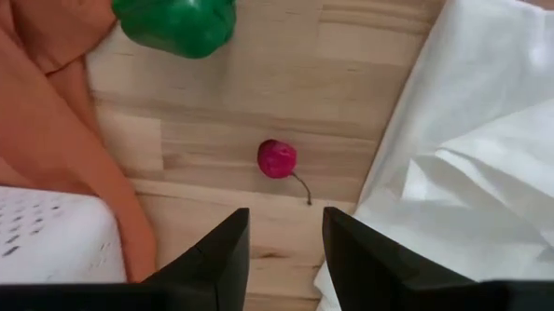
- the green pepper vertical misalignment, end effector frame (millimeters; use signs: + is down): -67
- the red cherry at 277,154 vertical misalignment, end effector frame (millimeters; positive means down): -2
- depth to the red cherry at 277,154 (millimeters): 175
- fingertip-to-green pepper lateral offset (millimeters; use signs: + is left): 43
- the green pepper offset from the jaw tips along pointing direction (millimeters): 43
